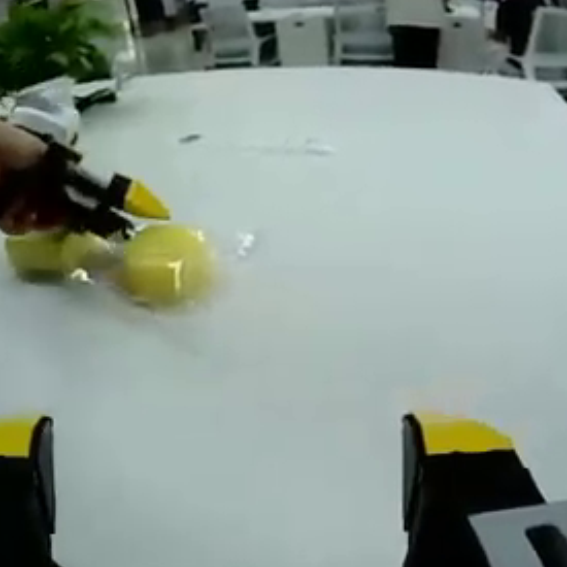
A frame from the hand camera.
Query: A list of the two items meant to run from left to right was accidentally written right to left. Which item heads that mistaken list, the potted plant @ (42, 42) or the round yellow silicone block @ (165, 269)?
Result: the round yellow silicone block
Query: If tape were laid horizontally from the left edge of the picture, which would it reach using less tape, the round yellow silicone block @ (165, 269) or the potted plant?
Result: the potted plant
